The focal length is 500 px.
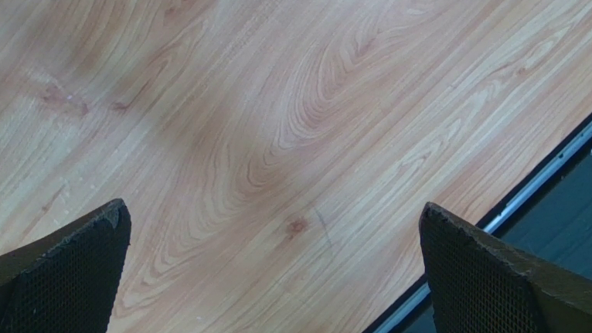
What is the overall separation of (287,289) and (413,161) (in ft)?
0.420

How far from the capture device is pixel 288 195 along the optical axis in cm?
33.4

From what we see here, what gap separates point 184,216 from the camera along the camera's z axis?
12.50 inches

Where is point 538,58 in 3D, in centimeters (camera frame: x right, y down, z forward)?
(16.4, -7.4, 34.4)

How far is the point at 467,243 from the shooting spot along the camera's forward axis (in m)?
0.114

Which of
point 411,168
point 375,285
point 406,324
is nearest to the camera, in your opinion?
point 411,168

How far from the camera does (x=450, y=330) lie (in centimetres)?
12.4

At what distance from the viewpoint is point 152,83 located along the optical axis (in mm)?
277

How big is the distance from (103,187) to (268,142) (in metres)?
0.103

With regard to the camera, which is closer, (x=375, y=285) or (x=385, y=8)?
(x=385, y=8)

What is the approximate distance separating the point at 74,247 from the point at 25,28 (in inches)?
7.38

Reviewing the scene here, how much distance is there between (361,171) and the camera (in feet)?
1.120

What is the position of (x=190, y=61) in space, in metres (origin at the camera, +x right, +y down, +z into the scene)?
(-0.059, -0.059, 0.278)

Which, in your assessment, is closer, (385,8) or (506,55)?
(385,8)

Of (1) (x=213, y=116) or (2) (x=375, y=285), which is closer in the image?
(1) (x=213, y=116)

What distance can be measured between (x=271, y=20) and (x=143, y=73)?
0.255 ft

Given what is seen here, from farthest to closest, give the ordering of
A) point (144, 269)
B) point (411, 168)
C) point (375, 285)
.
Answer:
point (375, 285), point (411, 168), point (144, 269)

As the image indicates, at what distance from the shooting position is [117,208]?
13.7cm

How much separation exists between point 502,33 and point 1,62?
29.9 centimetres

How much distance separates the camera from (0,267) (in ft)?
0.303

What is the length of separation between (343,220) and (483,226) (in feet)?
0.394

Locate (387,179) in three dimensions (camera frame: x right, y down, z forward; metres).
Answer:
(0.063, 0.009, 0.351)

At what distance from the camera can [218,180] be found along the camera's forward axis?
314 millimetres
